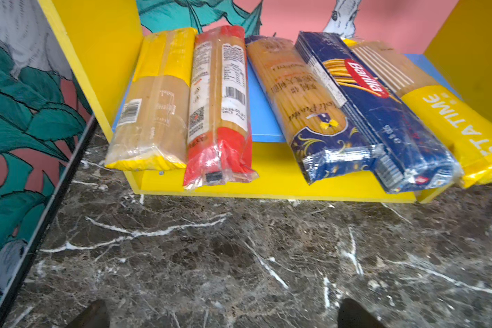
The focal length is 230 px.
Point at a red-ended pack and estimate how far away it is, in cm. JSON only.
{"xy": [219, 121], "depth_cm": 24.5}
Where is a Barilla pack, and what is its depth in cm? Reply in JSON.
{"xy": [416, 165], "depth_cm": 22.4}
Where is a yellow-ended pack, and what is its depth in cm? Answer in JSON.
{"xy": [490, 159], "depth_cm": 23.0}
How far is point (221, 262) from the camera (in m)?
0.348
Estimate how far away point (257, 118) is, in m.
0.310
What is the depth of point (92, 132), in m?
0.563
